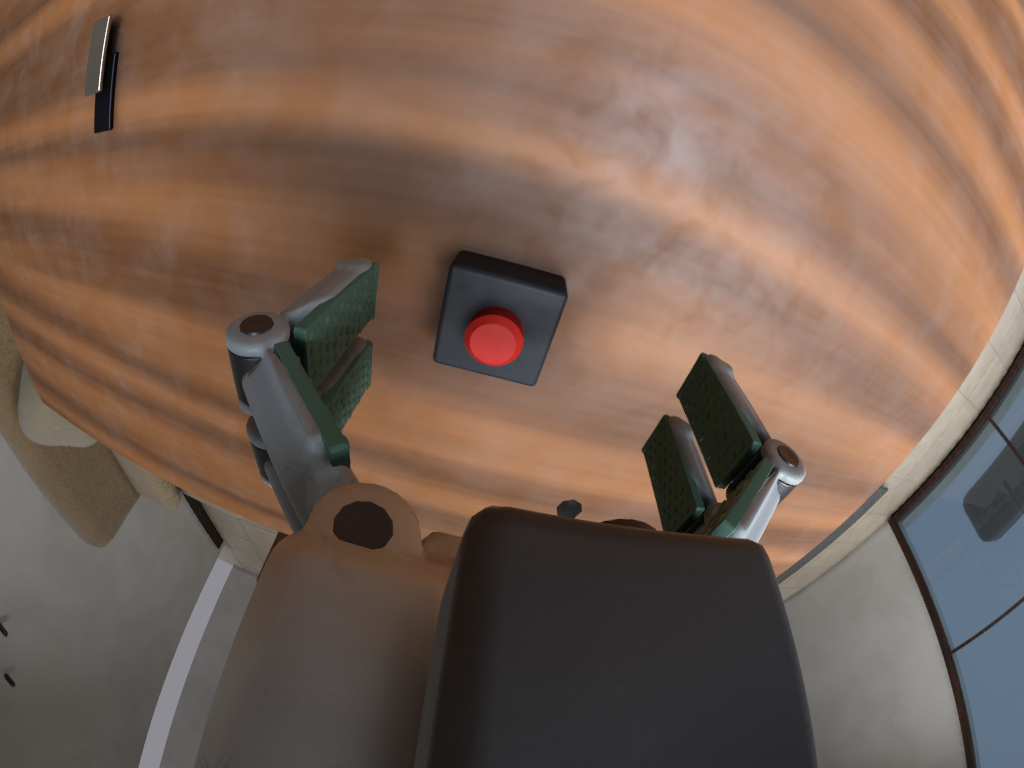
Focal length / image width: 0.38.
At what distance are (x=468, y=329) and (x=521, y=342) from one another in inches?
1.01

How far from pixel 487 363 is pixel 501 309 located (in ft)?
0.089

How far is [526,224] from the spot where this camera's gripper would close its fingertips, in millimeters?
88

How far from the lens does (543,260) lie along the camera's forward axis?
0.194 meters

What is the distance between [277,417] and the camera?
0.063 metres

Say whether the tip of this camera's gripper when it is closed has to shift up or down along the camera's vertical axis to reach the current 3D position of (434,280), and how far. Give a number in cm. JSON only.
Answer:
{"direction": "up", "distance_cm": 5.0}

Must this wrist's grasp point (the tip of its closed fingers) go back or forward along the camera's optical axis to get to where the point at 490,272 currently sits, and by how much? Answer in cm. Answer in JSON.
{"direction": "forward", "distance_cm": 4.0}

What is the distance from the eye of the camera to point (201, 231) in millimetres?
185

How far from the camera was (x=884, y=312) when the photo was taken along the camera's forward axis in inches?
7.23

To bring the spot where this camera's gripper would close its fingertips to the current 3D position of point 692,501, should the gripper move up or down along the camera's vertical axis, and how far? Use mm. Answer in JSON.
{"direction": "down", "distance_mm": 43}

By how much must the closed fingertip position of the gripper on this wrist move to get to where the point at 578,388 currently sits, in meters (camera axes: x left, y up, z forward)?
(-0.036, -0.009, 0.106)

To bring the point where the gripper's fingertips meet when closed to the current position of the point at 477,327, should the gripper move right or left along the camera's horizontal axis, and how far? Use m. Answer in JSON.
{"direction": "left", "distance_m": 0.022}

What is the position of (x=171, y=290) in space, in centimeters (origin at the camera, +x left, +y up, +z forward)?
(26.0, 7.1, 21.1)

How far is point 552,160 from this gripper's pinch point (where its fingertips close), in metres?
0.104

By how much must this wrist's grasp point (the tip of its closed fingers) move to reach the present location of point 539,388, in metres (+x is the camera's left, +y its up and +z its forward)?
(-0.011, -0.009, 0.108)

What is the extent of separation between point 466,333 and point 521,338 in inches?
1.02

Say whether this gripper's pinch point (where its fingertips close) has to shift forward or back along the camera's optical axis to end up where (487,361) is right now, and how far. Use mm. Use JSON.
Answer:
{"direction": "forward", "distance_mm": 51}

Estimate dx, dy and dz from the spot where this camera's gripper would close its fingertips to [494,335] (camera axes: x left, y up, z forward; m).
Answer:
(0.014, 0.016, 0.042)

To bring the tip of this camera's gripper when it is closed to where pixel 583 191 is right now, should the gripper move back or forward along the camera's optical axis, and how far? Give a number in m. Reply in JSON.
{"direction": "forward", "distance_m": 0.035}

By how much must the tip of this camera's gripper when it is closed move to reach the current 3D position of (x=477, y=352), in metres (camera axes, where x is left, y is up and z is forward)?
(0.022, 0.009, 0.049)
